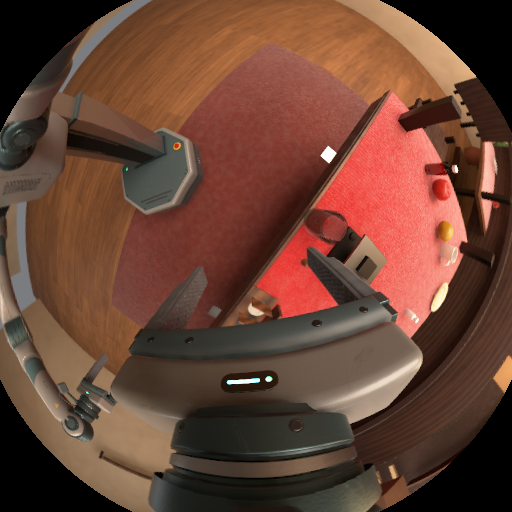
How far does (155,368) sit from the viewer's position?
0.169 feet

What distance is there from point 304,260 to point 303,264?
0.01m

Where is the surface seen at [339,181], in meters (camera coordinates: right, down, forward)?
(0.244, -0.218, 0.428)

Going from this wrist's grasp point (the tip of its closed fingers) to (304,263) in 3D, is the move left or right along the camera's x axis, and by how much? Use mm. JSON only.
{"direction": "right", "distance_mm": 141}

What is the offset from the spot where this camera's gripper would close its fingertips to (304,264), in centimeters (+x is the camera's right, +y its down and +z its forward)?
(14.1, 1.2, 27.4)

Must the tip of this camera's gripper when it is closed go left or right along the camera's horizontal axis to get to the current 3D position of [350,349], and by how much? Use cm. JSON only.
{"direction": "right", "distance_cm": 3.4}

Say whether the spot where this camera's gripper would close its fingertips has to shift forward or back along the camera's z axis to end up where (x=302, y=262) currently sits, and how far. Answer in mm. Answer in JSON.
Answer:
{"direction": "forward", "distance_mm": 285}

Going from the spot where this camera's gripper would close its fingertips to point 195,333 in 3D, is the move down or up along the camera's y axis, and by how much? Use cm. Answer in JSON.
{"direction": "down", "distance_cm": 2.5}

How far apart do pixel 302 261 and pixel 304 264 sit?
1.6cm

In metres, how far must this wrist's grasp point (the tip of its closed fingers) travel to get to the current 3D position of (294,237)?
0.30

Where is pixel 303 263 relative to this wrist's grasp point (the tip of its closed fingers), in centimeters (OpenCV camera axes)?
(13.9, 1.0, 27.9)

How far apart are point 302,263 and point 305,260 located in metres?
0.01

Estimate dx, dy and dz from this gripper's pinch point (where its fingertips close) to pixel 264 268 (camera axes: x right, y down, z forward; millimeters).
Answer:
(26, 25, 310)

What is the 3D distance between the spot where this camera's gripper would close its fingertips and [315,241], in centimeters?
33.3

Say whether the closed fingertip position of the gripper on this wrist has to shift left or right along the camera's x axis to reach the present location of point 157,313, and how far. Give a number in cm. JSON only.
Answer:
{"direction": "left", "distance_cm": 7.6}

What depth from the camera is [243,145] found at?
103.6 cm

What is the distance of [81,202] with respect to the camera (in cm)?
108.2

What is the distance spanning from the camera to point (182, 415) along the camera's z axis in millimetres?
34

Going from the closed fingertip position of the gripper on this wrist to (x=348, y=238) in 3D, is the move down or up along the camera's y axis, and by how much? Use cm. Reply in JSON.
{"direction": "up", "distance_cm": 6.5}

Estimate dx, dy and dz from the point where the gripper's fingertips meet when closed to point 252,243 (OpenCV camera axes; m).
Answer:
(-0.025, -0.105, 1.056)
